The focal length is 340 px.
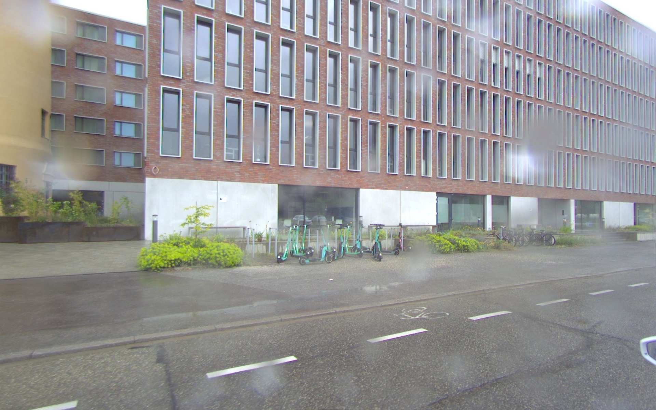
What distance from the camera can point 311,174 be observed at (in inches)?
706

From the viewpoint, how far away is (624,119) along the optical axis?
34.2 metres

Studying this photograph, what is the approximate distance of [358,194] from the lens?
19.3 m

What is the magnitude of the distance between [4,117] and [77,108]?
47.5 ft

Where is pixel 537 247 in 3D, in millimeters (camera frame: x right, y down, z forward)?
(11072, 2040, 17958)

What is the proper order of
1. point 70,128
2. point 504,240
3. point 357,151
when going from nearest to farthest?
point 504,240 → point 357,151 → point 70,128

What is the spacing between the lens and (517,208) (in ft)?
85.2

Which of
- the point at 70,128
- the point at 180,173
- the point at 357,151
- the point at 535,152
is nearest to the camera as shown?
the point at 180,173

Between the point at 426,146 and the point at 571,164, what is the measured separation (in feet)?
54.7

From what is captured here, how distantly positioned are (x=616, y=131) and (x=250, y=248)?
127 ft

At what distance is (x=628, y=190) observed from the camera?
3445cm

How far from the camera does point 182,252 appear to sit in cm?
930

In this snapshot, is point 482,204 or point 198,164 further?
point 482,204

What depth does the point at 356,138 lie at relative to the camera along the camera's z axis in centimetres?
1950

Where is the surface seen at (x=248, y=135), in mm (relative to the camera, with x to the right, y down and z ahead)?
(-3988, -3365, 16392)

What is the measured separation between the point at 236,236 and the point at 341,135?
7.79 m

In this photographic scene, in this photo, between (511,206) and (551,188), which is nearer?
(511,206)

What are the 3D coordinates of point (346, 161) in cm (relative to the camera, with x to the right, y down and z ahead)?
(90, -249, 1888)

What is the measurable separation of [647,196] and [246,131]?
4347 centimetres

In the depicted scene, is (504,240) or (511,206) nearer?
(504,240)

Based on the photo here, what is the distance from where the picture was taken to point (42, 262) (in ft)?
27.7

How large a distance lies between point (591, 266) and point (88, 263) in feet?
51.1

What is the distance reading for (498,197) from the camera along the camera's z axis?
2921cm
